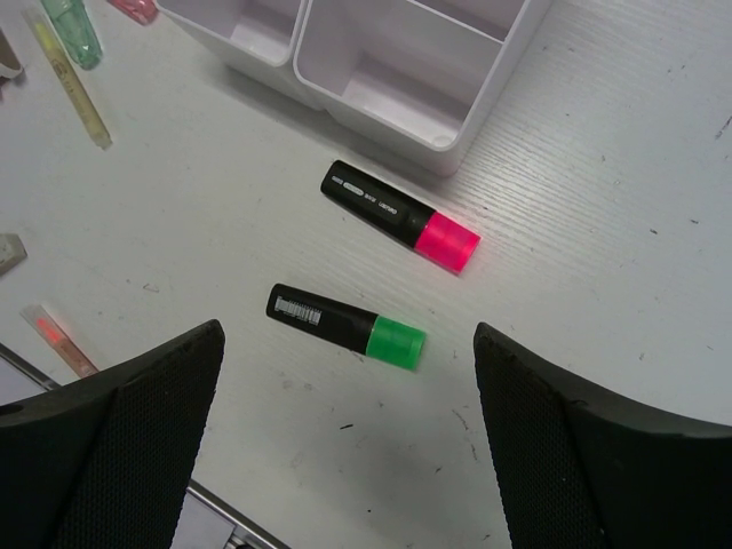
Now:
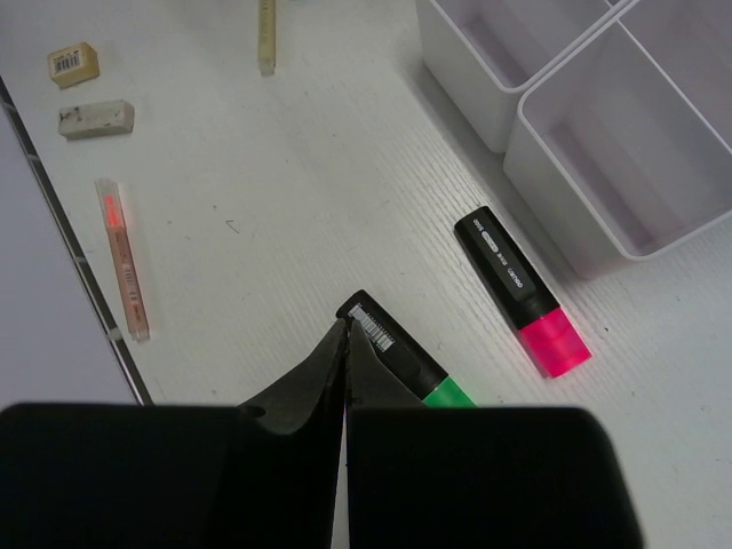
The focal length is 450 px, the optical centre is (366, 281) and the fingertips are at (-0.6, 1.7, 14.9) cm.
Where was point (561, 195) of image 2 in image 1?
[373, 124]
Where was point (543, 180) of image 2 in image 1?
[358, 118]
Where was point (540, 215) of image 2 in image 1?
[382, 143]
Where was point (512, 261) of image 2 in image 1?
[379, 194]
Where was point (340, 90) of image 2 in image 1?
[172, 127]
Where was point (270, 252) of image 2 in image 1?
[191, 292]
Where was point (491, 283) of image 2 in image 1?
[372, 221]
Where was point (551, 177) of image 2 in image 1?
[358, 115]
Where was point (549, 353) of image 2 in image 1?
[446, 253]
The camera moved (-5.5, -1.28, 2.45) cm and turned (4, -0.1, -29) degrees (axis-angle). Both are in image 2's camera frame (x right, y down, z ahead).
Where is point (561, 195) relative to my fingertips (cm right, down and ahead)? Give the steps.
Same point in image 1: (373, 124)
Lens distortion: small
Corrected for the turn = (373, 124) rotated by (-4, 0.1, 29) degrees = (440, 180)
Shift in x = 440 − 561 = -121 px
Pixels from centre = 440 − 366 = 74 px
Depth = (focal length × move right − pixels from centre × move ahead) / shift = (450 × (-5.5) − 74 × 2.45) / (-121) = (-2475 − 181.3) / (-121) = -2656.3 / (-121) = 22.0 cm
Right of the camera = (x − centre x) × depth / focal length = (561 − 366) × 22.0 / 450 = 9.5 cm
Down from the camera = (y − centre y) × depth / focal length = (195 − 281) × 22.0 / 450 = -4.2 cm
From the fingertips = (right, down, depth) − fingertips = (9.5, -4.2, 22.0) − (-0.6, 1.7, 14.9) = (10.1, -5.9, 7.1) cm
If I closed now, would that point be between the fingertips? no
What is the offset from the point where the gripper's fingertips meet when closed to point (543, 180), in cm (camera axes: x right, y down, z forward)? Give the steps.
Same point in image 1: (358, 118)
Lens distortion: small
Corrected for the turn = (358, 118) rotated by (-4, 0.1, 29) degrees = (430, 168)
Shift in x = 430 − 543 = -113 px
Pixels from centre = 430 − 366 = 64 px
Depth = (focal length × move right − pixels from centre × move ahead) / shift = (450 × (-5.5) − 64 × 2.45) / (-113) = (-2475 − 156.8) / (-113) = -2631.8 / (-113) = 23.3 cm
Right of the camera = (x − centre x) × depth / focal length = (543 − 366) × 23.3 / 450 = 9.2 cm
Down from the camera = (y − centre y) × depth / focal length = (180 − 281) × 23.3 / 450 = -5.2 cm
From the fingertips = (right, down, depth) − fingertips = (9.2, -5.2, 23.3) − (-0.6, 1.7, 14.9) = (9.8, -6.9, 8.4) cm
If I closed now, would that point be between the fingertips? no
